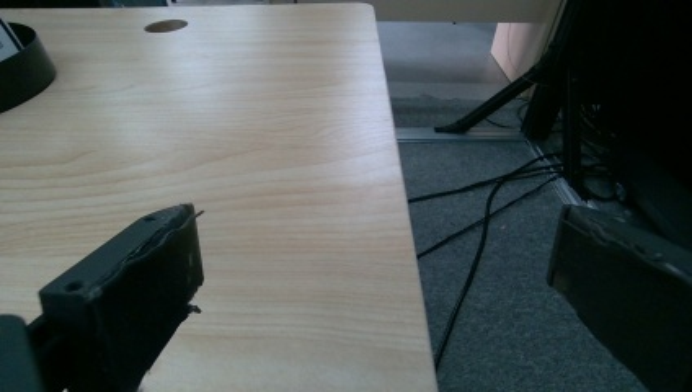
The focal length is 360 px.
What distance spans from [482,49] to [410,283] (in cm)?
230.4

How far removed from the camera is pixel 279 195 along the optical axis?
0.196 meters

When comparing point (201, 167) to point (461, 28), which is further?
point (461, 28)

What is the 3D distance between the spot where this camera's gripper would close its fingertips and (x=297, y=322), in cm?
5.9

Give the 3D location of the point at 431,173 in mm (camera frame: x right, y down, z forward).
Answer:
(304, -76, 1251)

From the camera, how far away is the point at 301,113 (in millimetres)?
262

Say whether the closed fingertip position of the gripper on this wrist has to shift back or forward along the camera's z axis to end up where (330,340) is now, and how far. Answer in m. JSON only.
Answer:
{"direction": "forward", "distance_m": 0.023}

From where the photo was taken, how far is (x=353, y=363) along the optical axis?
128mm

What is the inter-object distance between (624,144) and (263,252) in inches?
53.27

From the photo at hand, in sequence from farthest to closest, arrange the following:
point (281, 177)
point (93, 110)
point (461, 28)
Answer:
point (461, 28) > point (93, 110) > point (281, 177)

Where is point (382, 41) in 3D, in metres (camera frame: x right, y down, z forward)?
(0.235, -0.970, 2.232)

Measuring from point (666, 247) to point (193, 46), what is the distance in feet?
1.340

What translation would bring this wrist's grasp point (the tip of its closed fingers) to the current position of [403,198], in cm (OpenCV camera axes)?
(2.3, -0.5, 8.0)

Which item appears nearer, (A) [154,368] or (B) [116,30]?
(A) [154,368]

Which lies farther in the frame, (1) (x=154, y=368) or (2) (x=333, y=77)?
(2) (x=333, y=77)

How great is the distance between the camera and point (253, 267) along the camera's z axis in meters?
0.161

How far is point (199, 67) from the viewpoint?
0.327 m

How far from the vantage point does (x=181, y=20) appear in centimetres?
44.0

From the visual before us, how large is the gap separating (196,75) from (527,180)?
46.63 inches

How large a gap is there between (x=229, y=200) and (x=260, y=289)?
62 millimetres

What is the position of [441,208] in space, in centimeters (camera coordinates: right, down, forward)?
(30.4, 4.0, 112.3)

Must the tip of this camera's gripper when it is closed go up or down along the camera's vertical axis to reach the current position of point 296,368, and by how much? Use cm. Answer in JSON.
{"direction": "down", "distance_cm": 5.6}

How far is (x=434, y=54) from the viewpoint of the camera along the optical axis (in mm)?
2075

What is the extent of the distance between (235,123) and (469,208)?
990mm

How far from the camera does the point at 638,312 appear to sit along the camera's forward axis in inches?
2.58

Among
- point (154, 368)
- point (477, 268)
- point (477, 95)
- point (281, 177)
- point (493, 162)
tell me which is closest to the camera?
point (154, 368)

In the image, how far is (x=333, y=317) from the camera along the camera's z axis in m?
0.142
